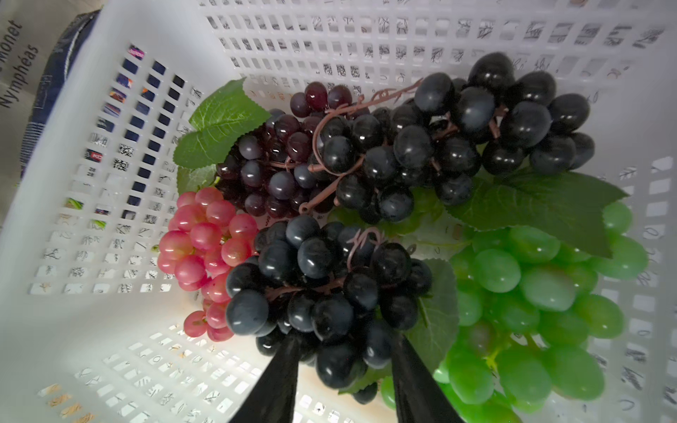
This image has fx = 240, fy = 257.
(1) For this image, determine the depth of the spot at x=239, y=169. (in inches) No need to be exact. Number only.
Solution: 7
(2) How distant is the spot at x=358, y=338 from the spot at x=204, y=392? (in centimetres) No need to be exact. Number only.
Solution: 12
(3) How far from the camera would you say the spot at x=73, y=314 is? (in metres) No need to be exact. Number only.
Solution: 0.16
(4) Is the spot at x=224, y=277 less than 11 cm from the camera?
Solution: no
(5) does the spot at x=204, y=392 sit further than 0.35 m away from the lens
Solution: no
